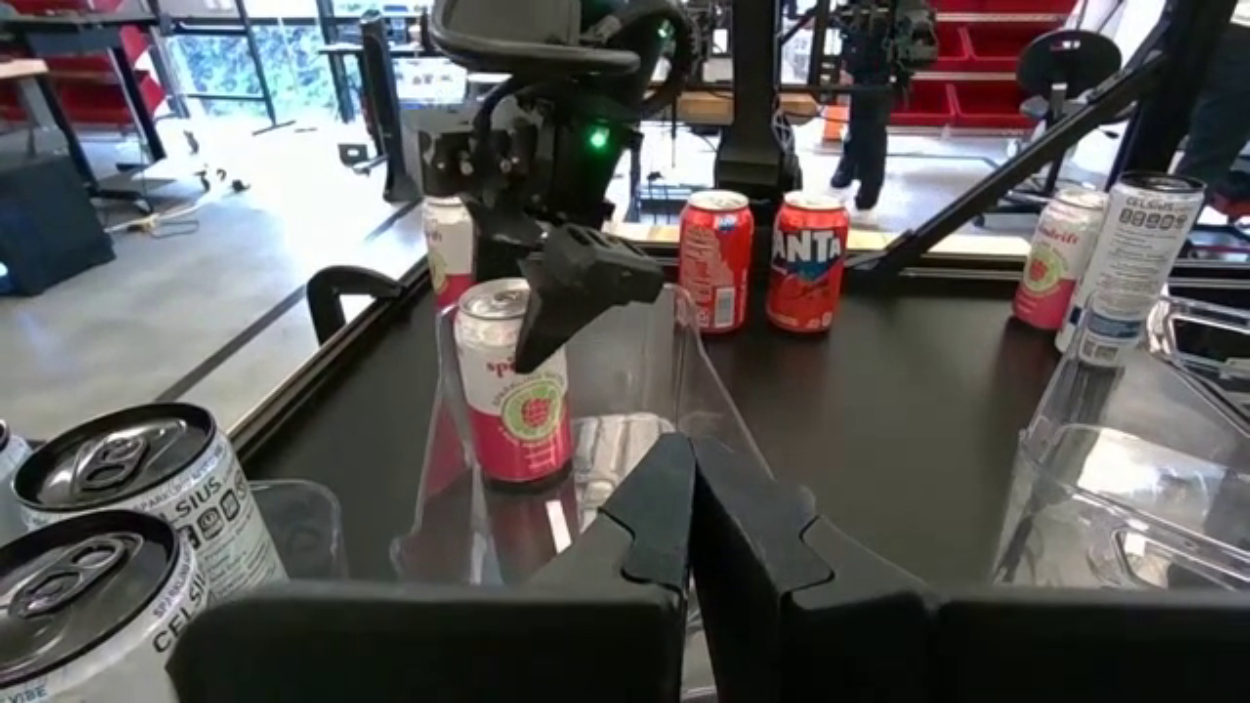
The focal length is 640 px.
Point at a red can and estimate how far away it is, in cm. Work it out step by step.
Pixel: (717, 223)
Edge pixels: (713, 332), (718, 190)
Size in the image = √((718 − 713)² + (332 − 190)²) = 142 px
Physical size ≈ 13.0 cm
Distance = focal length × physical size ÷ size in the image = 640 × 13.0 ÷ 142 = 58.6 cm
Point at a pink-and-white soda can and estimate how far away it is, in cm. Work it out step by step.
Pixel: (518, 401)
Edge pixels: (498, 279), (534, 483)
Size in the image = √((534 − 498)² + (483 − 279)²) = 207 px
Physical size ≈ 13.4 cm
Distance = focal length × physical size ÷ size in the image = 640 × 13.4 ÷ 207 = 41.4 cm
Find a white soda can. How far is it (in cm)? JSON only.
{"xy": [145, 459], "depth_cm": 20.4}
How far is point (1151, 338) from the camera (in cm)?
57.6
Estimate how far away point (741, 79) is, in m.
0.589
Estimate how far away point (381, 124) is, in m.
3.540
